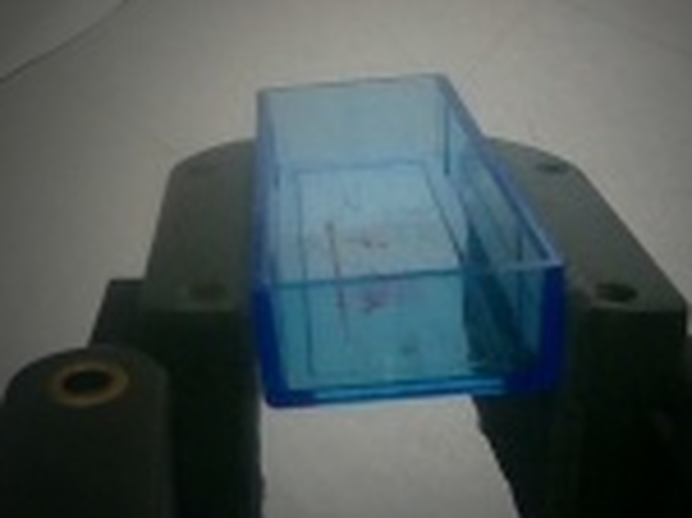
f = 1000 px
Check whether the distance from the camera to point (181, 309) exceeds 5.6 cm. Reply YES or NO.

YES

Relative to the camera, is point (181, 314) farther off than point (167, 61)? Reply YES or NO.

NO

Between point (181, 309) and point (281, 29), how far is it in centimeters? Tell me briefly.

About 18.5 cm.

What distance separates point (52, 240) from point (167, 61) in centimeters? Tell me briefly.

Somewhere around 5.7 cm.

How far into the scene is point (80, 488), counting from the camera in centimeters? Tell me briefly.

Looks like 6.1 cm.

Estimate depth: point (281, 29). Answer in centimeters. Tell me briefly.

25.1 cm from the camera.

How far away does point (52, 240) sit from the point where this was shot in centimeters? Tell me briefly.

About 22.4 cm from the camera.

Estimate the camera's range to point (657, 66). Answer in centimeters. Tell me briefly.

Approximately 23.3 cm.

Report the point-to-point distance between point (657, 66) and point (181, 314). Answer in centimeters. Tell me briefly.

Somewhere around 18.4 cm.

